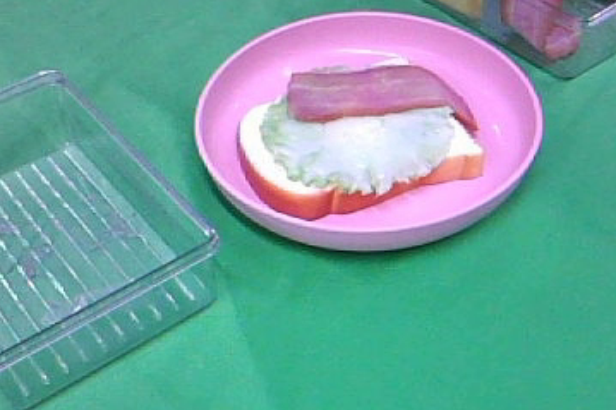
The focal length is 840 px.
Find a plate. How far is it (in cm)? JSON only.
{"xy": [362, 36], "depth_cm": 58.5}
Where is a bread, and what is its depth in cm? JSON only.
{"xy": [290, 198], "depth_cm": 48.9}
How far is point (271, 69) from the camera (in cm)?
57.2
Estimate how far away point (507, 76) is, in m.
0.543
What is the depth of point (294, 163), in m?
0.495
